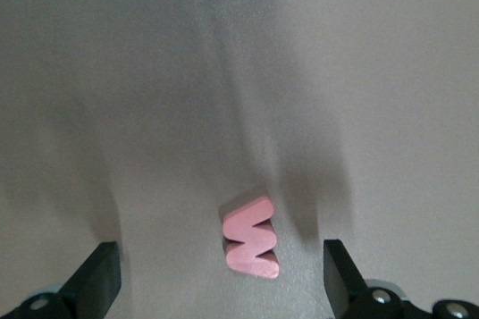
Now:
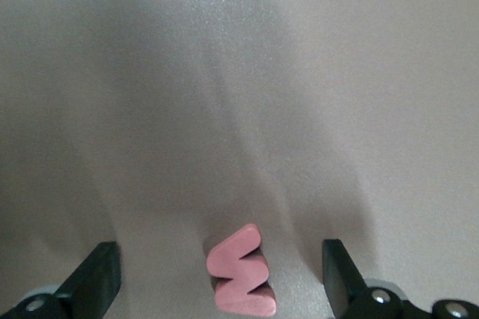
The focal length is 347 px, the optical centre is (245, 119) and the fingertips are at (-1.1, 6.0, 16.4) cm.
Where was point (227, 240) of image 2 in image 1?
[241, 209]
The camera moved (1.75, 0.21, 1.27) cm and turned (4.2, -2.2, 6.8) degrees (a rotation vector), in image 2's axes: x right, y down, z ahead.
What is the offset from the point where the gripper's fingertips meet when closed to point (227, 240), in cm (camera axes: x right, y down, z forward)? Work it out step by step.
Same point in image 1: (241, 209)
Lens distortion: small
Without the rotation = (241, 209) rotated by (-4.2, 2.2, -6.8) degrees = (267, 236)
Parallax in x = 267 - 227 = 40 px
Pixels from centre = 267 - 245 = 22 px
Depth = (focal length * move right - pixels from centre * move ahead) / parallax = (347 * 1.75 - 22 * 1.27) / 40 = (607.25 - 27.94) / 40 = 579.31 / 40 = 14.5 cm
Right of the camera = (x - centre x) * depth / focal length = (227 - 245) * 14.5 / 347 = -0.8 cm
Down from the camera = (y - centre y) * depth / focal length = (240 - 119) * 14.5 / 347 = 5.1 cm
Offset = (right, down, depth) - fingertips = (-0.8, 5.1, 14.5) - (-1.1, 6.0, 16.4) = (0.3, -0.9, -1.9) cm
Is that point where the fingertips would close? maybe
